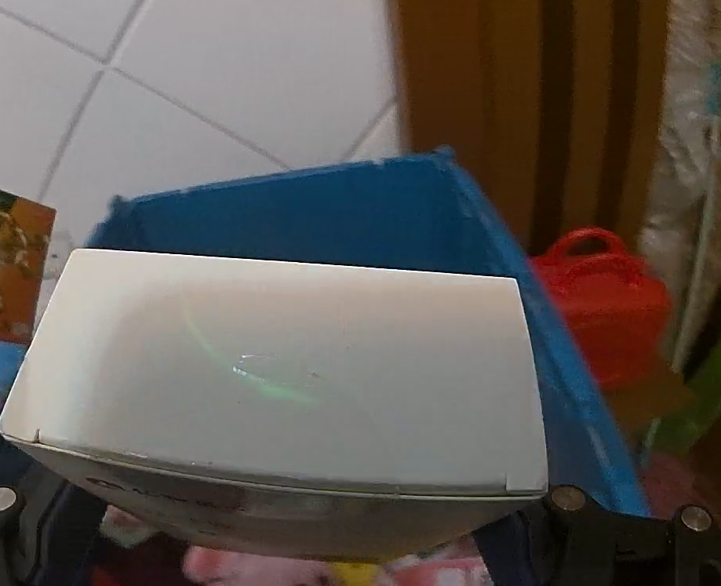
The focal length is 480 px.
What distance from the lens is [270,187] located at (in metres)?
0.546

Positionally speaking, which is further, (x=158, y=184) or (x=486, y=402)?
(x=158, y=184)

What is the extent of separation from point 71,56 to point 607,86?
84.8 centimetres

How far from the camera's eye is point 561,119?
682mm

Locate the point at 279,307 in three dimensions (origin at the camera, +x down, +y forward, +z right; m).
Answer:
(0.002, 0.070, -0.012)

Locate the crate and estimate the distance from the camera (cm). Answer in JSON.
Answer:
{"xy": [451, 204], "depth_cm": 49.4}

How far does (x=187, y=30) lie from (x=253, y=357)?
71.5cm

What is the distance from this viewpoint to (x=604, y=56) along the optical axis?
2.049 ft

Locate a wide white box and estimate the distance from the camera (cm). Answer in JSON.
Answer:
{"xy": [278, 360], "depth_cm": 6.5}

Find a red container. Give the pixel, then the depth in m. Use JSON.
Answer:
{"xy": [600, 305], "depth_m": 0.709}

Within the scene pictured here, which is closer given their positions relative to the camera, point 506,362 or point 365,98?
point 506,362

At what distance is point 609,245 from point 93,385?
0.881 m

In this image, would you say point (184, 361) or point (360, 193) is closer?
point (184, 361)

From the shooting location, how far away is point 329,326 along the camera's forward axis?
0.227 ft

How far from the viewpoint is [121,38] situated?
23.16 inches

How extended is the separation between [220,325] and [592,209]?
0.873 metres

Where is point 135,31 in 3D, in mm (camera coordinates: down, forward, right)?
(-392, 589, -324)

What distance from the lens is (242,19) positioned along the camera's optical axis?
2.042 ft

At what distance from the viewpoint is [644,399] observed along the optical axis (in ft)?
2.775

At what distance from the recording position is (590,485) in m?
0.232
